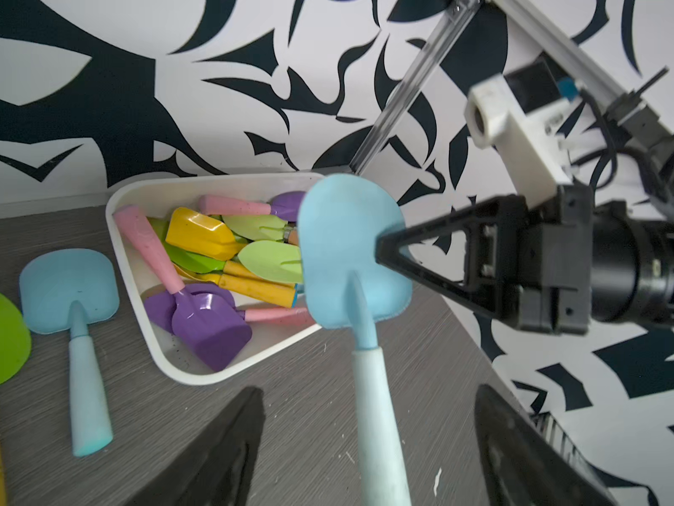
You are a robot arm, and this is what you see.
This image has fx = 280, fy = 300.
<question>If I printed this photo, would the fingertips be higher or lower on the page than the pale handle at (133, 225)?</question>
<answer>lower</answer>
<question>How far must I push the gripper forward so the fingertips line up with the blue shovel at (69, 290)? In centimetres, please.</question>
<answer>roughly 18.6 cm</answer>
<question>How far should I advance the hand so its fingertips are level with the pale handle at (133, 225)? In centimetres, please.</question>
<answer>roughly 21.4 cm</answer>
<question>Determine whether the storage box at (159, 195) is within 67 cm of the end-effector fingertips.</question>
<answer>yes</answer>
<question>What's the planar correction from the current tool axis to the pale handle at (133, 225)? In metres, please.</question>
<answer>left: 0.243 m, down: 0.032 m</answer>
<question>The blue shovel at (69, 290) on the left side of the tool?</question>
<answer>yes</answer>
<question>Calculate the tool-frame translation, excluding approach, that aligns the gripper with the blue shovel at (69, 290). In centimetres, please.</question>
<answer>left: 31.4 cm, down: 9.1 cm</answer>
